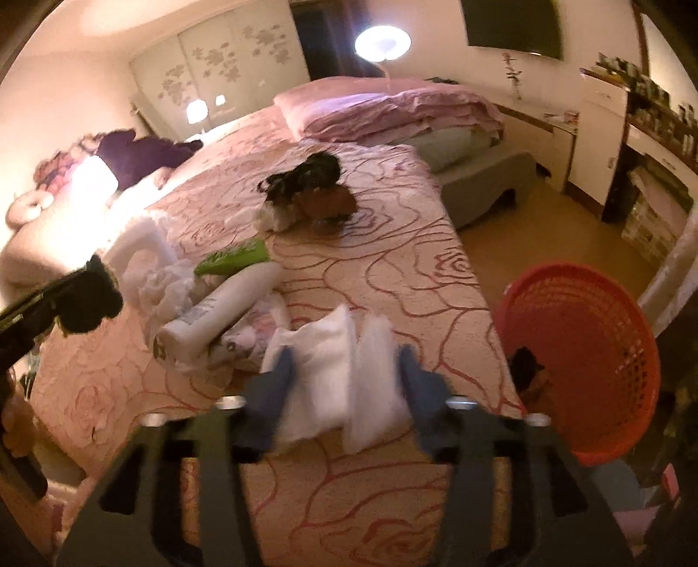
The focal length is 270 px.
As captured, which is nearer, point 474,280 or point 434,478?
point 434,478

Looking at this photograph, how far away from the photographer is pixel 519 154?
2.941 feet

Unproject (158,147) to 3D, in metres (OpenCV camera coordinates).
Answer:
(-1.171, -0.877, 1.202)

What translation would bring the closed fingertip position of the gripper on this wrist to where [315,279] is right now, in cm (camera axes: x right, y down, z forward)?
(-2.5, -4.3, 7.5)

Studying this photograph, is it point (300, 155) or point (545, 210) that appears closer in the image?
point (300, 155)

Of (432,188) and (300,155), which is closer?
(432,188)

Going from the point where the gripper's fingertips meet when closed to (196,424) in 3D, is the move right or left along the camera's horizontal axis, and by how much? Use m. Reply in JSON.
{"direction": "left", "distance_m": 0.046}

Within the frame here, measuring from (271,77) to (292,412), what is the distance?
397.9 centimetres

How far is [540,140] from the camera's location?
1.092 meters

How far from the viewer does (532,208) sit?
1083 mm

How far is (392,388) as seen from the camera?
104mm

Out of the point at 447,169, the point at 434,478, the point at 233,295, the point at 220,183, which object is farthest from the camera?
the point at 447,169

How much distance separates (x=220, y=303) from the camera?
0.148 meters

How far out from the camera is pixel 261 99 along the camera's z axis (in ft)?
9.401

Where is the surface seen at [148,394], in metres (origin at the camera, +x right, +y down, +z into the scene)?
(-0.155, 0.084, 0.157)

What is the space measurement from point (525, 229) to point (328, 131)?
93.9 centimetres

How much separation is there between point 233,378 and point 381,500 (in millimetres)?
117

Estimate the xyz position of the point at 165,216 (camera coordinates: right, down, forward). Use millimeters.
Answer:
(-204, -80, 247)

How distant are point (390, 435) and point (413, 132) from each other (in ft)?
3.171

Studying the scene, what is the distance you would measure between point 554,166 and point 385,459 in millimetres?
1740

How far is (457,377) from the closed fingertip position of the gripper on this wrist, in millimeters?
63

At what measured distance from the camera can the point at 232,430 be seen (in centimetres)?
6.6

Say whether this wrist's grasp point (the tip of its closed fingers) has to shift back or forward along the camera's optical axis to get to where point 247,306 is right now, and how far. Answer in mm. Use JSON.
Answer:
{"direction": "forward", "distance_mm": 30}

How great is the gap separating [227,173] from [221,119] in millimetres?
3482

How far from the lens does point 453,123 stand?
0.843 meters

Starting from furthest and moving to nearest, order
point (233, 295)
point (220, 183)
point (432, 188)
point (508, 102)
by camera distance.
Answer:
point (508, 102) → point (220, 183) → point (432, 188) → point (233, 295)

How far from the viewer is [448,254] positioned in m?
0.195
